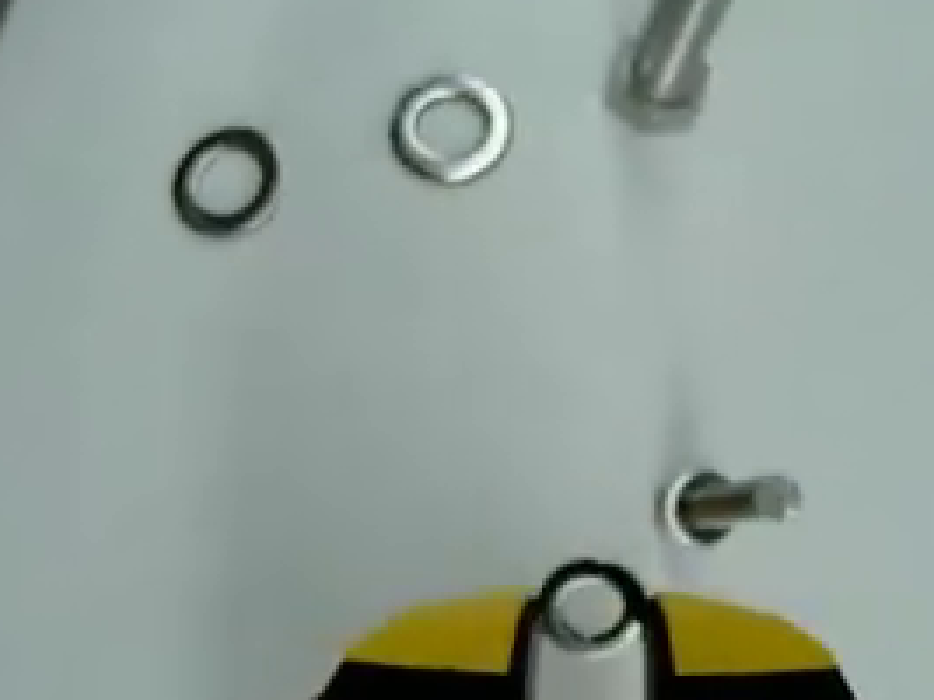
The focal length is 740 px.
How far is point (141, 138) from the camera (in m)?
0.201
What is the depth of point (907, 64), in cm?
24.9
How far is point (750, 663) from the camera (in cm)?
8.3
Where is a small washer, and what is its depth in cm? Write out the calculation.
Position in the image: (453, 89)
Endpoints: (393, 129), (508, 129)
Size in pixels = 508 − 393 = 115 px
Real size ≈ 3.4 cm
Distance from the camera = focal length × real size / size in pixels = 740 × 3.4 / 115 = 21.9 cm
